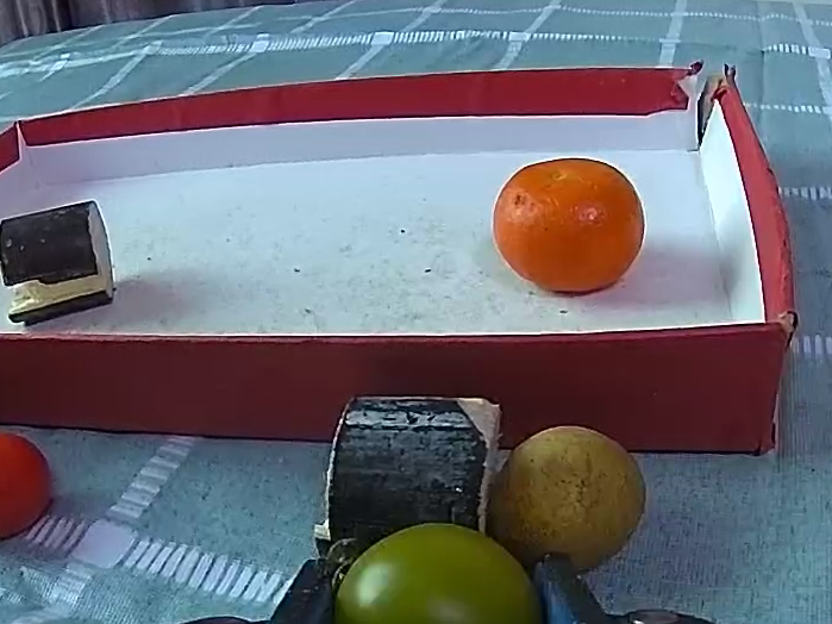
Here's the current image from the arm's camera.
required jaw opening for the orange: 1.7 inches
viewer distance to the green tomato located at (x=435, y=616): 4.7 inches
the orange z-depth: 9.8 inches
